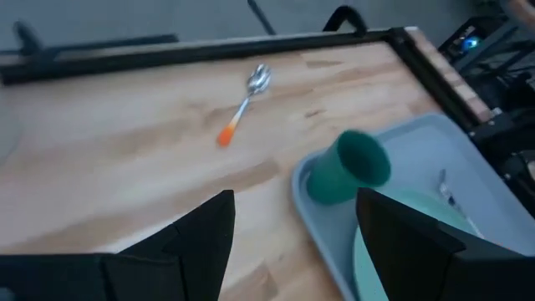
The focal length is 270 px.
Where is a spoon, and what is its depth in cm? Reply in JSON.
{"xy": [261, 76], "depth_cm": 45.3}
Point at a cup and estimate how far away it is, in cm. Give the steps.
Pixel: (331, 178)
Endpoints: (306, 184), (383, 149)
Apparent span = sqrt((383 - 306)^2 + (184 - 149)^2) = 85 px
Physical span: about 11.3 cm
Depth = focal length * physical span / apparent span = 270 * 11.3 / 85 = 35.9 cm
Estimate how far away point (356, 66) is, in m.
0.60
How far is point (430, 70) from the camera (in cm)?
68.3
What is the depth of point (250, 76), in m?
0.47
